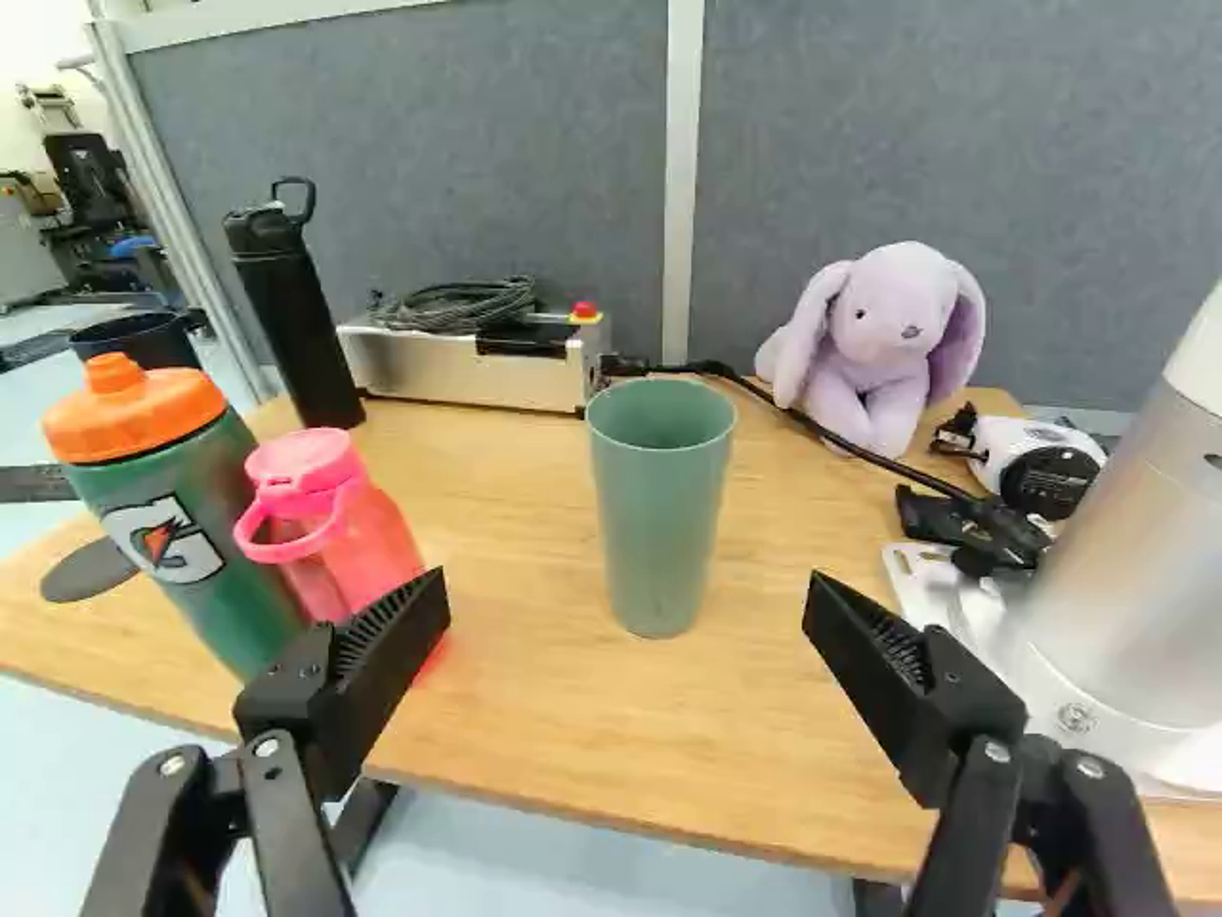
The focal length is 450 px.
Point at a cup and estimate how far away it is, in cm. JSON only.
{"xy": [661, 507], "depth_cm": 24.4}
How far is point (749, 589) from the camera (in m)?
0.351
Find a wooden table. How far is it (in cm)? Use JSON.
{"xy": [526, 660], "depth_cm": 30.3}
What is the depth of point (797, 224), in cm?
60.3
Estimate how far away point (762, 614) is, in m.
0.331
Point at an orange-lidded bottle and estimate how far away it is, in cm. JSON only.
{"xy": [201, 507], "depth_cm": 21.0}
